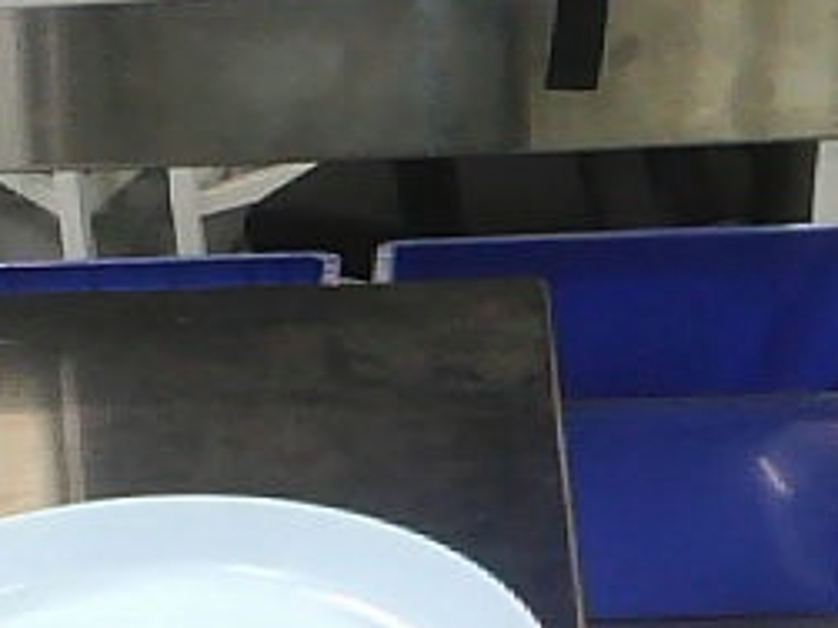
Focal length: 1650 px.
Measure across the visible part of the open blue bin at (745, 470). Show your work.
Real span ~ 27.5 cm
Opposite edges: (737, 231), (750, 611)
Span in pixels = sqrt((750 - 737)**2 + (611 - 231)**2) = 380 px
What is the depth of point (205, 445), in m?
0.495
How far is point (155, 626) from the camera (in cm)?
39.0
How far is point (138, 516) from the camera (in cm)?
40.5
